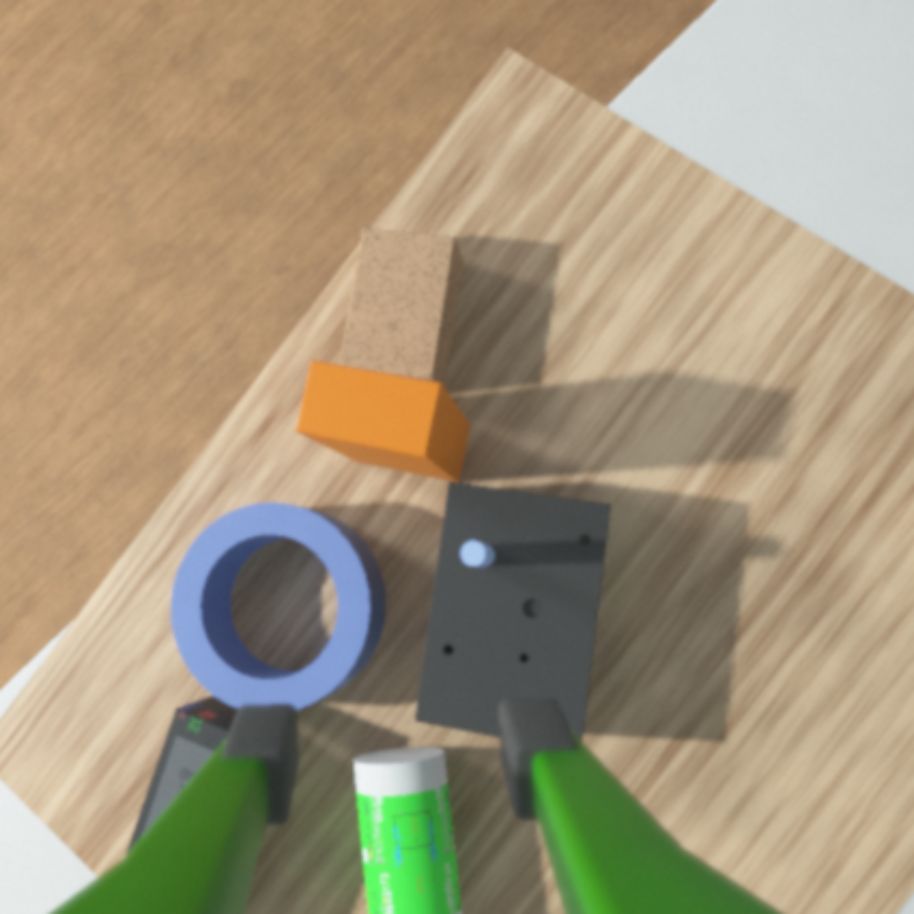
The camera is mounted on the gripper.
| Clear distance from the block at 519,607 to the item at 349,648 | 3 cm |
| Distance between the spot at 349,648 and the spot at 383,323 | 17 cm |
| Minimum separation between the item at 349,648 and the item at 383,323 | 8 cm |
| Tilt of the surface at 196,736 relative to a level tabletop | 0° |
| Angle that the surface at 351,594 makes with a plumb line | 90° |
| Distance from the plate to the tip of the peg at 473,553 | 5 cm |
